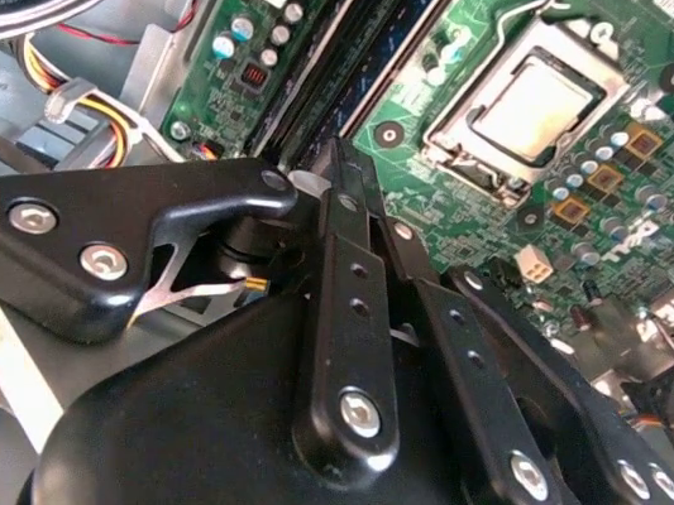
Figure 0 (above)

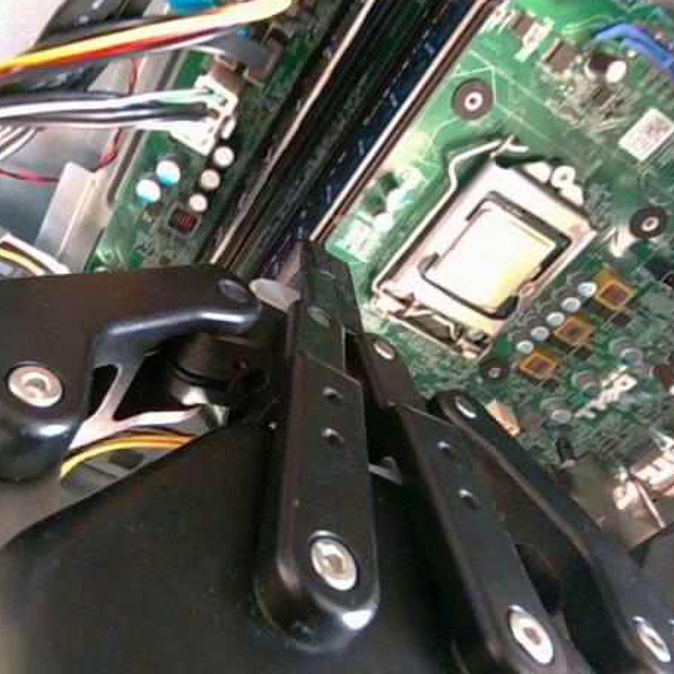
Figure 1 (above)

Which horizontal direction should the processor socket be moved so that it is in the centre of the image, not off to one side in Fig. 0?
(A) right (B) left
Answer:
B
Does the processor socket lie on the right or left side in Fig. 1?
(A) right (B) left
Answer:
A
